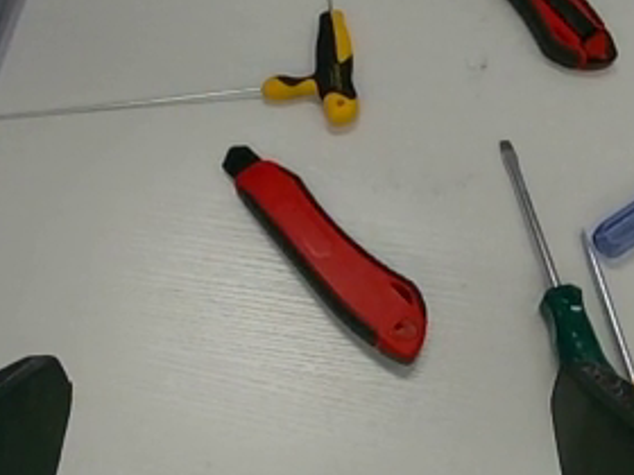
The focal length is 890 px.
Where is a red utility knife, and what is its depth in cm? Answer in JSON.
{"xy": [383, 308], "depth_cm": 46.1}
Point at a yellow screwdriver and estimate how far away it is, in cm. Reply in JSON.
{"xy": [329, 82], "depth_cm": 51.5}
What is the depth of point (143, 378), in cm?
46.6
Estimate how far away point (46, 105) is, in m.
0.521
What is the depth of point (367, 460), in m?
0.454
